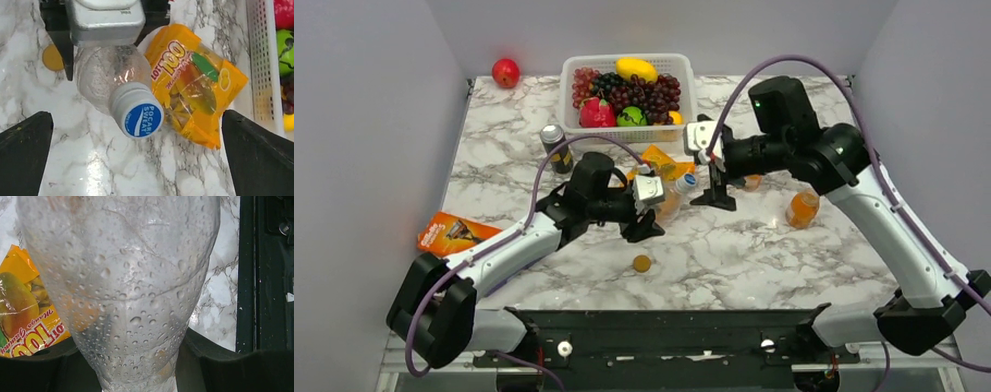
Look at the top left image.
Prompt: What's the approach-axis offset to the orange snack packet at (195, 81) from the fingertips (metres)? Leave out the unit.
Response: 0.199

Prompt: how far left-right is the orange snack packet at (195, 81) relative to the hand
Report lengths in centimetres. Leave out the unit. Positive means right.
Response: 7.8

